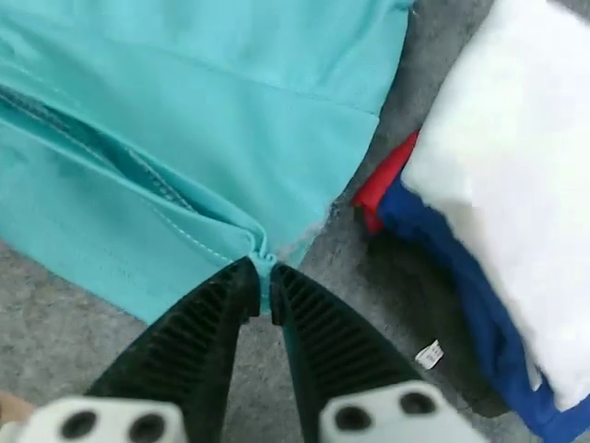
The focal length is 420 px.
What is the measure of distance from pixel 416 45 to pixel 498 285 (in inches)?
4.92

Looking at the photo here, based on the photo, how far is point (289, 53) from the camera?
0.185 m

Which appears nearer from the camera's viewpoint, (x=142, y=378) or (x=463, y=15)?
(x=142, y=378)

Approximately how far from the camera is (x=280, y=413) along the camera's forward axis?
23.1cm

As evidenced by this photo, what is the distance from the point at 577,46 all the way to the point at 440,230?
10.8 cm

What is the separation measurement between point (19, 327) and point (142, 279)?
60mm

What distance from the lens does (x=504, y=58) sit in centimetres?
17.5

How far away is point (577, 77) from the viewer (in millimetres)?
183

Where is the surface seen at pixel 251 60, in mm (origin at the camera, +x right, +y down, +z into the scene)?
(-17, -67, 182)

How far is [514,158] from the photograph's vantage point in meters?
0.160

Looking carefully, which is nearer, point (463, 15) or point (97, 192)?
point (97, 192)

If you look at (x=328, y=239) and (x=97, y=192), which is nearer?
(x=97, y=192)

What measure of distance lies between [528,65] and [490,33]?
2.2cm

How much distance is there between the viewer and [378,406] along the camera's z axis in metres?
0.076

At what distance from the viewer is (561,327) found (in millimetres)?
170

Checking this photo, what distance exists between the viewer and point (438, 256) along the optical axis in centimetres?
18.1

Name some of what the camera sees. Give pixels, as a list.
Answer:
- red garment (383,184)

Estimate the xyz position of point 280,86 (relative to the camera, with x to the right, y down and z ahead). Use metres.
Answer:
(-0.004, -0.057, 0.186)
